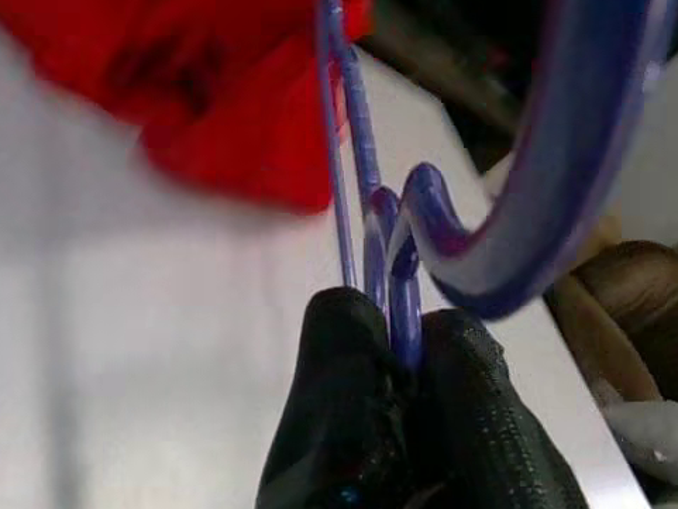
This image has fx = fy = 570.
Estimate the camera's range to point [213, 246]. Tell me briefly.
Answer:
About 29.4 cm from the camera.
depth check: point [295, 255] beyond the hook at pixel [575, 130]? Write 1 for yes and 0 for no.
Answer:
1
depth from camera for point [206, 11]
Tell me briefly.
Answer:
It's roughly 26.2 cm from the lens.
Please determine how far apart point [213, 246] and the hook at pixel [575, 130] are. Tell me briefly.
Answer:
They're about 24.8 cm apart.
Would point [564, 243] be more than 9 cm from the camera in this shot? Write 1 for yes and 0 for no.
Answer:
0
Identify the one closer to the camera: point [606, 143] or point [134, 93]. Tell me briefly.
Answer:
The closer one is point [606, 143].
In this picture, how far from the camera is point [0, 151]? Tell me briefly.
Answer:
24.2 cm from the camera.
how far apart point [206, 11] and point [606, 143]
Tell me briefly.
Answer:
It's about 23.9 cm.
